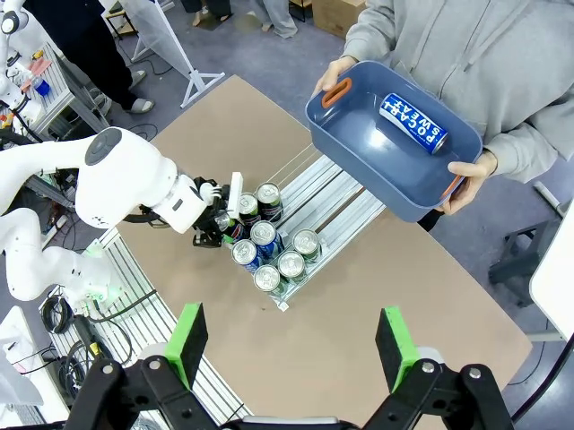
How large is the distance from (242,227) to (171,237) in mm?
246

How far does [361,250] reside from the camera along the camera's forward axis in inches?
29.35

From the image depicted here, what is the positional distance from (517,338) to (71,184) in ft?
7.85

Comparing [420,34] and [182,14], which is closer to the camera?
[420,34]

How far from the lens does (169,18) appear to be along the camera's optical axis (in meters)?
2.56

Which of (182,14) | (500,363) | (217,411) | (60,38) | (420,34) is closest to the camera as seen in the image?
(420,34)

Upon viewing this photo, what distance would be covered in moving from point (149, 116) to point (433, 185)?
2.11m

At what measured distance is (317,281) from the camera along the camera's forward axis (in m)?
0.74

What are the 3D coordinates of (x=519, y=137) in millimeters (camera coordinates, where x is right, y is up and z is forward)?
(451, 166, 493)

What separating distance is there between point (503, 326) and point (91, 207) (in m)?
0.90

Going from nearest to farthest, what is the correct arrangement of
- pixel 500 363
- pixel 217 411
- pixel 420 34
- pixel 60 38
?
pixel 420 34 → pixel 500 363 → pixel 217 411 → pixel 60 38

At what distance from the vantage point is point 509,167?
0.49m

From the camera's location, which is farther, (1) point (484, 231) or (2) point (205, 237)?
(1) point (484, 231)

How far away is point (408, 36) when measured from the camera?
552mm

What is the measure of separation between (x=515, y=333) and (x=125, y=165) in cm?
89.4

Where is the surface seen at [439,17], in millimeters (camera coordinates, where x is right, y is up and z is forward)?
(278, 373, 453)

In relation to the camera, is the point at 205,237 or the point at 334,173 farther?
the point at 334,173

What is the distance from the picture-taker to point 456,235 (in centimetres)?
161.6

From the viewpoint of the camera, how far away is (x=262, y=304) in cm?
73.8

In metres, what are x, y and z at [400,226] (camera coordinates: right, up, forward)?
(0.277, -0.007, 0.751)

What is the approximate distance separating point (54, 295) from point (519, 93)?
1461 millimetres

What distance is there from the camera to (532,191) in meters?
1.61

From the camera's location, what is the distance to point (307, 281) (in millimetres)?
740
